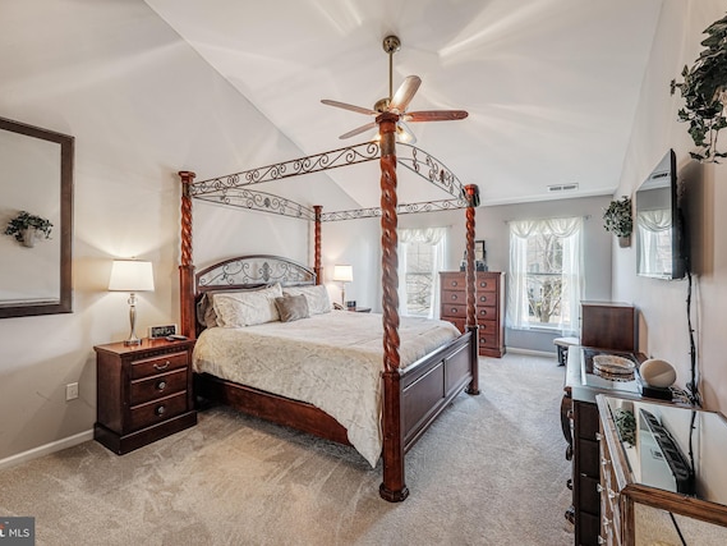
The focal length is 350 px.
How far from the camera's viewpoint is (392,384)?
2318mm

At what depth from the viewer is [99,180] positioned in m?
2.99

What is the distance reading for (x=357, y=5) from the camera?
2758 mm

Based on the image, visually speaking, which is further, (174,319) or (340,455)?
(174,319)

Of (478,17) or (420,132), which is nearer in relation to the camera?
(478,17)

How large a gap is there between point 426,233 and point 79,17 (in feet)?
17.7

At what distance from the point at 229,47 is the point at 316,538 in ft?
13.9

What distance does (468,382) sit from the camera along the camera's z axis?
3.95 metres

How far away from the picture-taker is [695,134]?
1.12 metres

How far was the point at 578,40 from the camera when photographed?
2.73 metres

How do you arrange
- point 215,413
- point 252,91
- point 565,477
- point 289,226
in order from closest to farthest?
1. point 565,477
2. point 215,413
3. point 252,91
4. point 289,226

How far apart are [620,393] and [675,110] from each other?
5.48ft

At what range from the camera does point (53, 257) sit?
8.85ft

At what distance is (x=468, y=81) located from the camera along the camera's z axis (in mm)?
3366

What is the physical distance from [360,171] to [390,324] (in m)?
3.77

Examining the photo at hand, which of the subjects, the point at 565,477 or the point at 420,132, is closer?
the point at 565,477

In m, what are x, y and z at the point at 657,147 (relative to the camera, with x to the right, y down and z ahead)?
(2.07, -0.88, 2.52)

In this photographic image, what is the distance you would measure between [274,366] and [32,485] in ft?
5.66

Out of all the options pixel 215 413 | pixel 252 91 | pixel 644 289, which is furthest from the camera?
pixel 252 91

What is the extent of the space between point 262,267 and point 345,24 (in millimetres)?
2872

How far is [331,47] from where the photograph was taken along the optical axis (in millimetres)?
3273

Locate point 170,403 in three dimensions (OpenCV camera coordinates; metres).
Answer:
(-1.69, 1.14, 3.02)

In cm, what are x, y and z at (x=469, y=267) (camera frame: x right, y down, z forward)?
(124, -6, 412)
